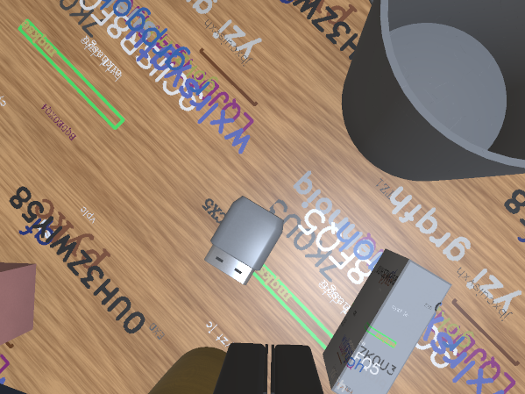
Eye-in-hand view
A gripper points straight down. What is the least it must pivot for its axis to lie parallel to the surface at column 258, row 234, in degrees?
90 degrees
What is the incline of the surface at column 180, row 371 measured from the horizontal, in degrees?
88 degrees
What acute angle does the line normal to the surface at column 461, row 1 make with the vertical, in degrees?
88 degrees
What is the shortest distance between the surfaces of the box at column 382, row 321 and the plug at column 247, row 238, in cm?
5.3 centimeters
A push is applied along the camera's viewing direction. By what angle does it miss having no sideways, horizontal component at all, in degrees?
3 degrees
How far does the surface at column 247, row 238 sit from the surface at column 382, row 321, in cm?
8.0 centimeters
